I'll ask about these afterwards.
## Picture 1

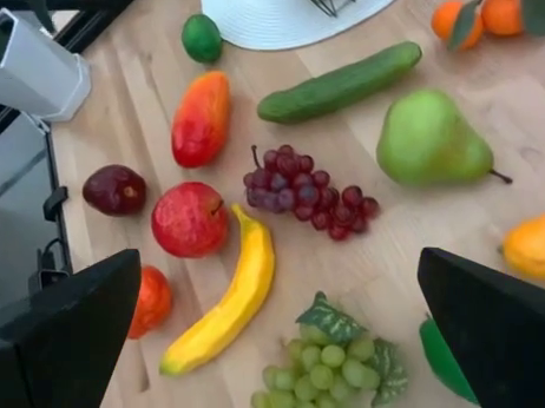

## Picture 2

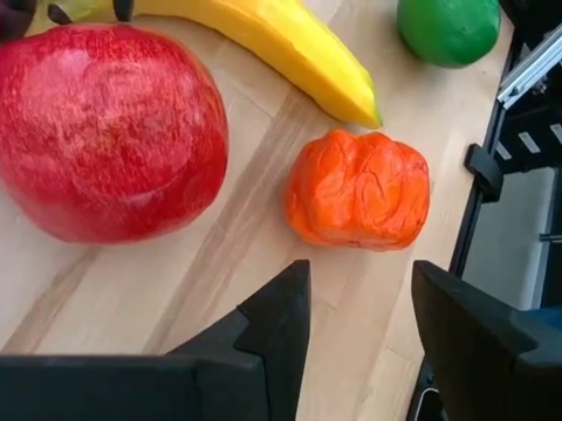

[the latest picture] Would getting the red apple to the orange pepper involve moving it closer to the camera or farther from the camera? farther
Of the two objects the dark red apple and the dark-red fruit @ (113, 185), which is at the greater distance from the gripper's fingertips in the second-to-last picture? the dark-red fruit
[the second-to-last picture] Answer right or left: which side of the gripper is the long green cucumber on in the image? right
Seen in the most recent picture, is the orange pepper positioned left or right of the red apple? right
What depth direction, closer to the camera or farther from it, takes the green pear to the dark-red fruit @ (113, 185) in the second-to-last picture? farther
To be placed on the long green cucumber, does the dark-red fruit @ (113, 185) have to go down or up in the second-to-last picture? up
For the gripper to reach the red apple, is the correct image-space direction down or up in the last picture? up
